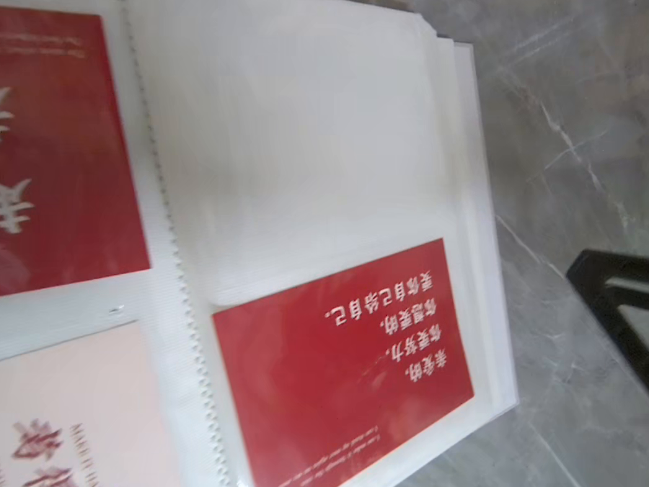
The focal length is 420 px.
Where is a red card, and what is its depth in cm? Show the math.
Pixel: (343, 355)
Endpoints: (321, 279), (380, 458)
Span in the image = sqrt((380 - 321)^2 + (458 - 279)^2) = 188 px
Real span ≈ 9.6 cm
Distance from the camera = focal length * real span / span in the image = 420 * 9.6 / 188 = 21.4 cm
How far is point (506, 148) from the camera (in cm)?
30.8
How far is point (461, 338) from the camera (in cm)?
25.7
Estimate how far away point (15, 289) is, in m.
0.150
